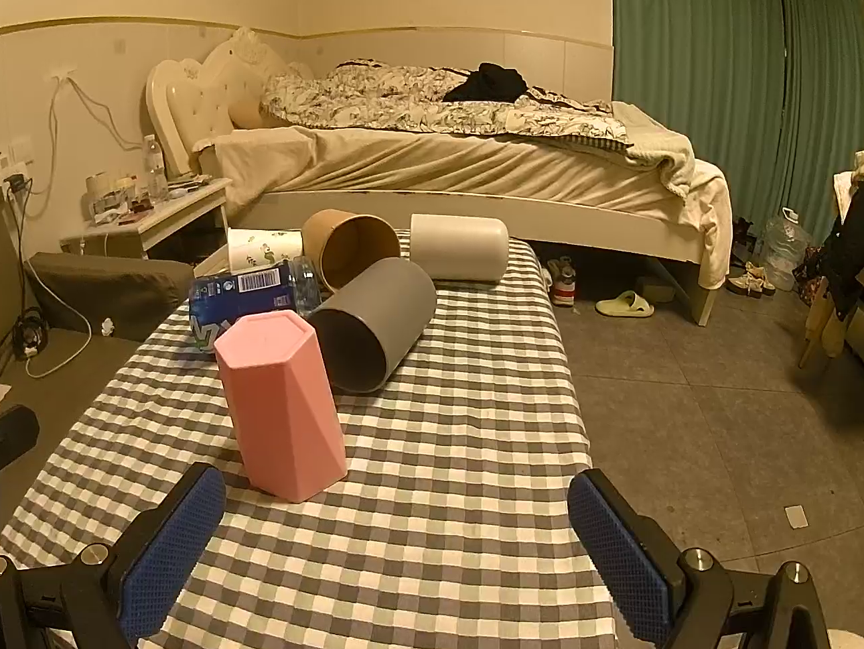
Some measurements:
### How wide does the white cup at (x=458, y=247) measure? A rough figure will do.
7cm

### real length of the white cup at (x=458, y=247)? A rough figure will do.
10cm

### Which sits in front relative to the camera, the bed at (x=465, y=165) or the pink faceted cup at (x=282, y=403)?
the pink faceted cup

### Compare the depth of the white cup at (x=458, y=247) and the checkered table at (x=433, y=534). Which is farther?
the white cup

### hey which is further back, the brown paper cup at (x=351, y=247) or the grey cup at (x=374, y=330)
the brown paper cup

